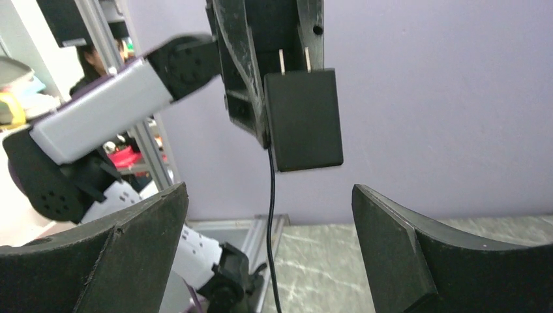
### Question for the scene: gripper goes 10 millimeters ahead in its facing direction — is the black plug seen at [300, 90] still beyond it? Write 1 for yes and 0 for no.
1

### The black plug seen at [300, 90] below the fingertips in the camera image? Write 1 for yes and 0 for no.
0.

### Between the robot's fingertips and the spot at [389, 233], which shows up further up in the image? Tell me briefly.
The robot's fingertips are further up in the image.

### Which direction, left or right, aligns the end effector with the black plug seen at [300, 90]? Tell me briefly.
My answer: right.

